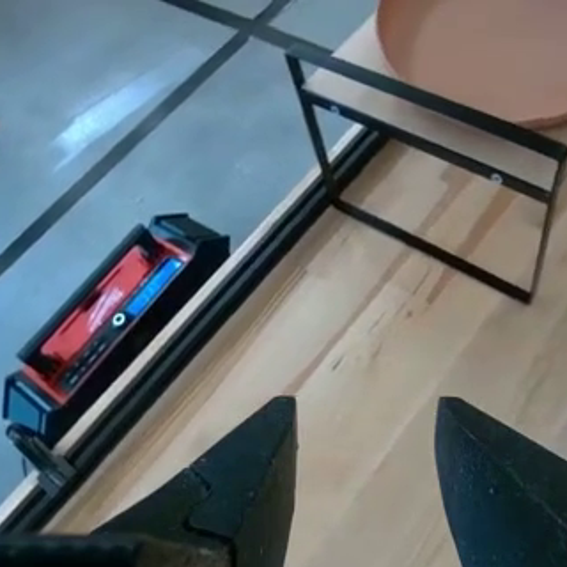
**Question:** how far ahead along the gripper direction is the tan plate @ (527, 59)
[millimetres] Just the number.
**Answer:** 327

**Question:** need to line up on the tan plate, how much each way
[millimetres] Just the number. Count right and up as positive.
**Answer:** [128, 92]

